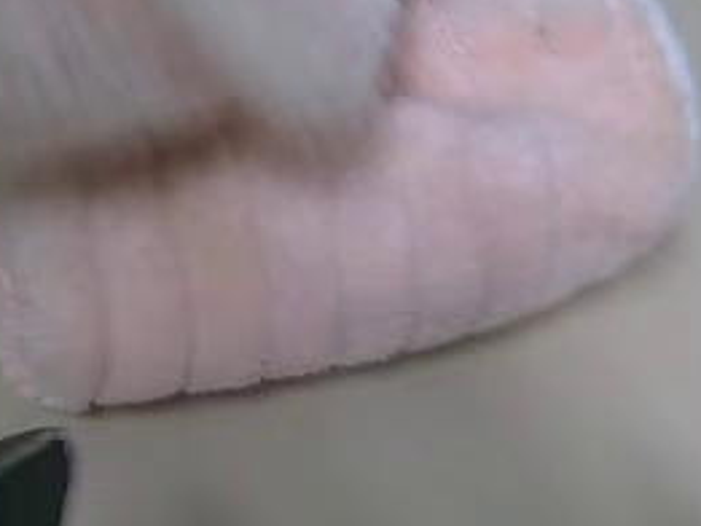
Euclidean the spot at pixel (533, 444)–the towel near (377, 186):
0.048 m
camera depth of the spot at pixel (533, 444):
0.166 m
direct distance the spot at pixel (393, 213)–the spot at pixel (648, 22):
0.067 m
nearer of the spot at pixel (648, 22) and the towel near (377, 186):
the towel near (377, 186)
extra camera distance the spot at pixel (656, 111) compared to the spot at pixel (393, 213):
0.028 m
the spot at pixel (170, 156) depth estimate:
0.142 m
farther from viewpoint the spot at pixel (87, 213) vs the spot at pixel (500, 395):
the spot at pixel (500, 395)
